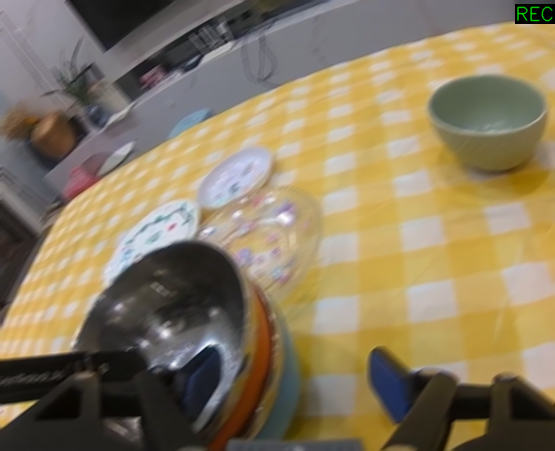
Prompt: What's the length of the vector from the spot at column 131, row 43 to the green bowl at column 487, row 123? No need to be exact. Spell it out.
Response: Eighty-four inches.

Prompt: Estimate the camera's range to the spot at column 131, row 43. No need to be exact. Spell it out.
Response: Seventy-one inches.

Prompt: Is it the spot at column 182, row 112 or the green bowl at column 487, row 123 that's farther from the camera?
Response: The spot at column 182, row 112.

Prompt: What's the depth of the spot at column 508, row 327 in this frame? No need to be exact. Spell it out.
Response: Seven inches.

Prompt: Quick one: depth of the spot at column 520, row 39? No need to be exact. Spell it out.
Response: Fourteen inches.

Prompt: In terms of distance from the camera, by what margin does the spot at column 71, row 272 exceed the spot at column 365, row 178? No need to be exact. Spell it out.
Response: Eight inches.

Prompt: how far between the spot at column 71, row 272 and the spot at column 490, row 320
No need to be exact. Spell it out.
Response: Twenty-two inches.

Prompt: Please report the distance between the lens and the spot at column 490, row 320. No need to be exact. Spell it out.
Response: Seven inches.

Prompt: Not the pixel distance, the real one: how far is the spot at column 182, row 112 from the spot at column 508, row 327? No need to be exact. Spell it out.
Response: Seventy-six inches.

